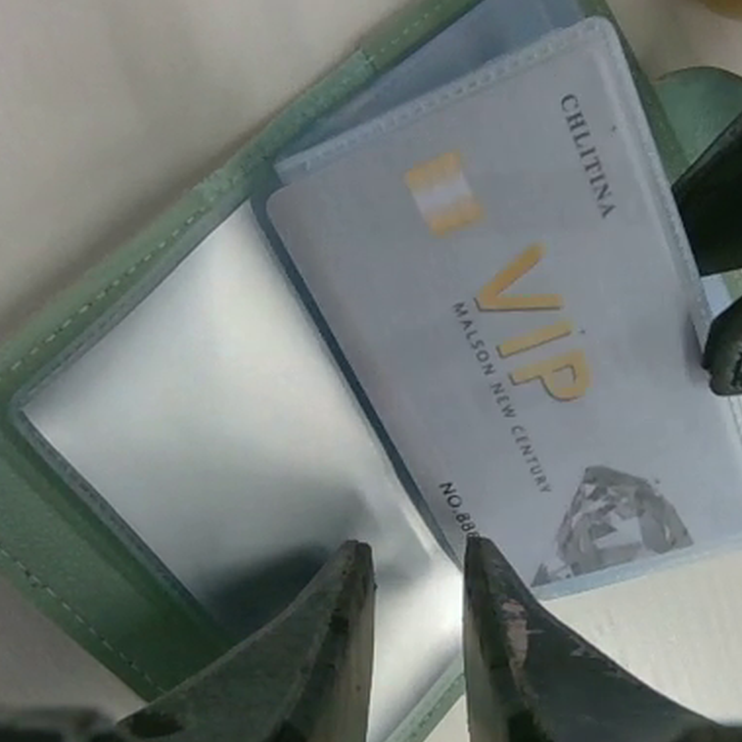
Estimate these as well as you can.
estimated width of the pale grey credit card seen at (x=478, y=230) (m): 0.06
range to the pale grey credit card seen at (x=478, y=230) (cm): 13
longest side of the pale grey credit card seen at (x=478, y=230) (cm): 9
